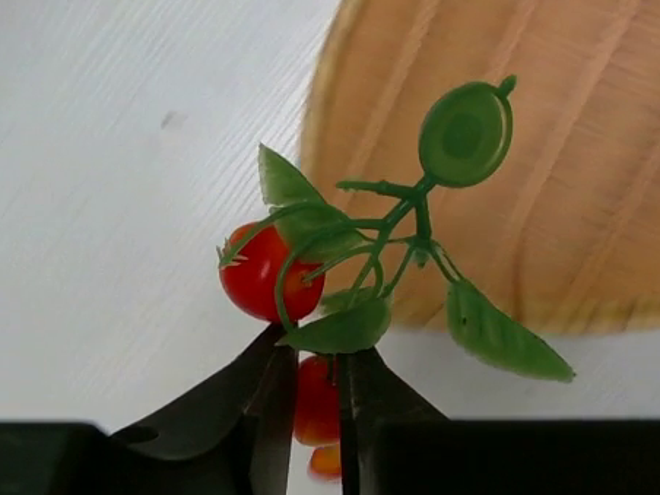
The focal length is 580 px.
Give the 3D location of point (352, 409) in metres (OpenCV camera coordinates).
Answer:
(0.003, 0.025, 0.086)

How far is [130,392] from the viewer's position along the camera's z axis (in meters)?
0.309

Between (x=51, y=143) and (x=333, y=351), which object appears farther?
(x=51, y=143)

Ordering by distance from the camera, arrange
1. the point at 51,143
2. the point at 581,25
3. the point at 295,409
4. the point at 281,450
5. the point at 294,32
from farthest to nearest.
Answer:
the point at 51,143 → the point at 294,32 → the point at 581,25 → the point at 295,409 → the point at 281,450

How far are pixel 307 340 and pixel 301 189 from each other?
43 millimetres

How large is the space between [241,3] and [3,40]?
125 millimetres

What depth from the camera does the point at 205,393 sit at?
93 millimetres

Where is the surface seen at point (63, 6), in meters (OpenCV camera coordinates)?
(-0.132, -0.119, 0.287)

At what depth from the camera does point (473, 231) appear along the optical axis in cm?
26.0

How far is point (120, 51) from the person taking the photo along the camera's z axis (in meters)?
0.286

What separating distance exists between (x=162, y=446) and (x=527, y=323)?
202 millimetres

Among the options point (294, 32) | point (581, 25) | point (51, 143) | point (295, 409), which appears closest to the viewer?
point (295, 409)

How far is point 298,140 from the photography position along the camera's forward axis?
253 millimetres

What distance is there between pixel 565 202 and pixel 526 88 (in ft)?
0.175

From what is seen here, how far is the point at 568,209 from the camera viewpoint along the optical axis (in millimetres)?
255

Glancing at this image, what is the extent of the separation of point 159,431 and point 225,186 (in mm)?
221

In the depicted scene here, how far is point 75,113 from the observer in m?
0.293

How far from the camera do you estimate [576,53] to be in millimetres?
247

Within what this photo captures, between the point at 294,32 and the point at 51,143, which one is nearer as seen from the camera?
the point at 294,32

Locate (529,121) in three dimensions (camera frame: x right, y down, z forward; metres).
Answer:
(0.089, -0.056, 0.256)

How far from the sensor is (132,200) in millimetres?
295

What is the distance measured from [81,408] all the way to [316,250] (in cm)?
23.8

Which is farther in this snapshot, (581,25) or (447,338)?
(447,338)
